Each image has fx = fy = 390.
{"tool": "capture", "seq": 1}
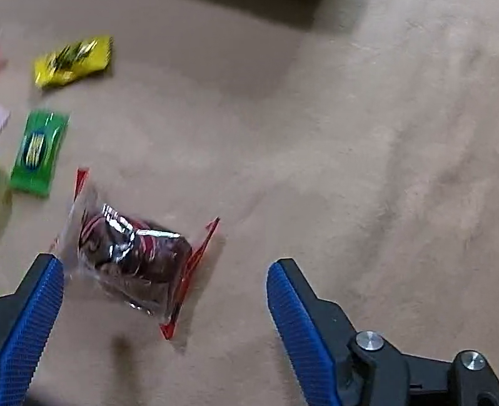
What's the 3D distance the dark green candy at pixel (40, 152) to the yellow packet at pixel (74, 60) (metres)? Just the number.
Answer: 0.061
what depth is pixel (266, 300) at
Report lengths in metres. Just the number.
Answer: 0.188
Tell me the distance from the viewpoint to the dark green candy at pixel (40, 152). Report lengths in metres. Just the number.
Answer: 0.194
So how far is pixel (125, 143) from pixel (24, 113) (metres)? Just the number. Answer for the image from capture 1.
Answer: 0.072
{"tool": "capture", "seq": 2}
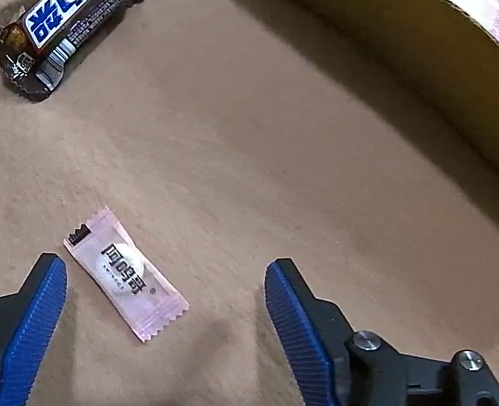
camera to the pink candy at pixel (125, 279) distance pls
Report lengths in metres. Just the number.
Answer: 0.132
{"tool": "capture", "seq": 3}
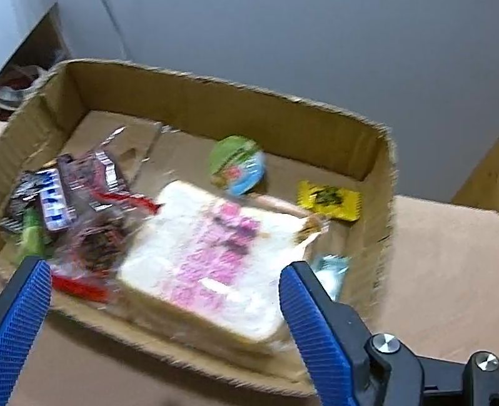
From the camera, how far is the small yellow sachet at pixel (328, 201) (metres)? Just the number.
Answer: 0.262
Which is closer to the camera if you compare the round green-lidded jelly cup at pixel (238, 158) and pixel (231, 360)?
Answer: pixel (231, 360)
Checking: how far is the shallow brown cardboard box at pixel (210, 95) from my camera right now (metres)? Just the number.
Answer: 0.263
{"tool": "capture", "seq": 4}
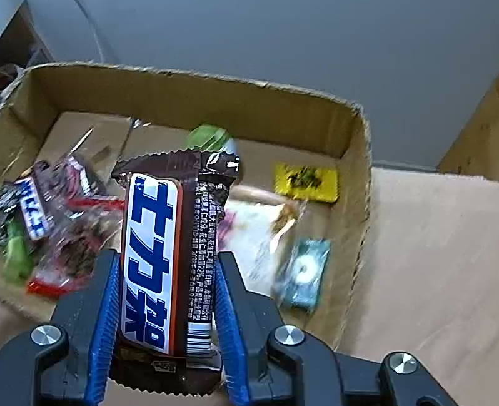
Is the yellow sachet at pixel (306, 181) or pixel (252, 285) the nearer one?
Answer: pixel (252, 285)
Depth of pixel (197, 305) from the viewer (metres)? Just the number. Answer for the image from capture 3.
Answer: 0.202
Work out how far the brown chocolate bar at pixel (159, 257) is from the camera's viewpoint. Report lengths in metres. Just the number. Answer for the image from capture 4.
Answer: 0.105
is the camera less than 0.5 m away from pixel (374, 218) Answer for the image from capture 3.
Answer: Yep
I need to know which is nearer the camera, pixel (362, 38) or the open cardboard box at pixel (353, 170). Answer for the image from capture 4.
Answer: open cardboard box at pixel (353, 170)
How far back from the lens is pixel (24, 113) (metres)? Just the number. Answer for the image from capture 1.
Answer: 0.200
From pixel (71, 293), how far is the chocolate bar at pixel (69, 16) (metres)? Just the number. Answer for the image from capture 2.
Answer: 0.118
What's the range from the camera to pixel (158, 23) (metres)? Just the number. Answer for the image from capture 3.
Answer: 0.648
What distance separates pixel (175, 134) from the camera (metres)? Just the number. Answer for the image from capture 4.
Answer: 0.290
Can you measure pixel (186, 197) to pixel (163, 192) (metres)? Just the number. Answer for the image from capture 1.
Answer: 0.012
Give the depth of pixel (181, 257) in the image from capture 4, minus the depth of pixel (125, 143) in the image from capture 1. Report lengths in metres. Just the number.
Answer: -0.095
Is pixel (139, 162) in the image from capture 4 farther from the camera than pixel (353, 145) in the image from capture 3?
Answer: Nope
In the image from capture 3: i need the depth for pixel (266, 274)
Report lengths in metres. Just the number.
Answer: 0.213
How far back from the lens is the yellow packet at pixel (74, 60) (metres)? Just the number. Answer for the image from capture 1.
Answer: 0.203
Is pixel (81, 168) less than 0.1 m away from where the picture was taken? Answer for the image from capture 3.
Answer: Nope
